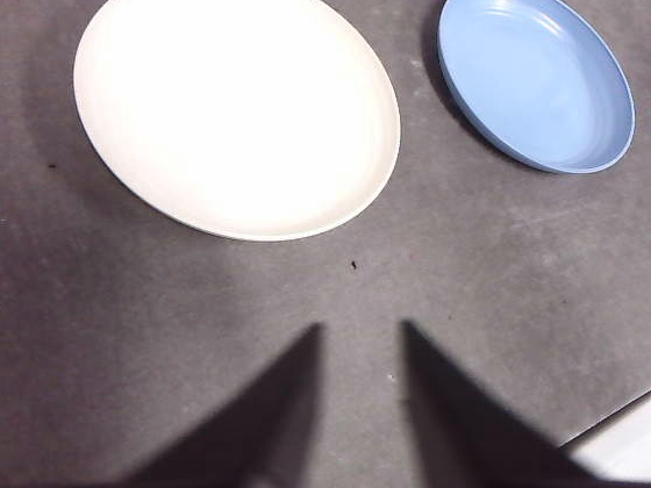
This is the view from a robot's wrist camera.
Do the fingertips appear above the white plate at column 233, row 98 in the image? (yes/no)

No.

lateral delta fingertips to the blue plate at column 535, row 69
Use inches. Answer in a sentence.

It comes to 6.2in right.

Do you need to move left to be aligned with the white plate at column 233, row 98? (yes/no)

yes

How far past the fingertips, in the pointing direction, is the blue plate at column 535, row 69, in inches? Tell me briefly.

15.7in from the fingertips.

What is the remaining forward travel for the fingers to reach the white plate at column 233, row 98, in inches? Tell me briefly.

About 9.9in along the axis.

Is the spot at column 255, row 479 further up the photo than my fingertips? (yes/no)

No.

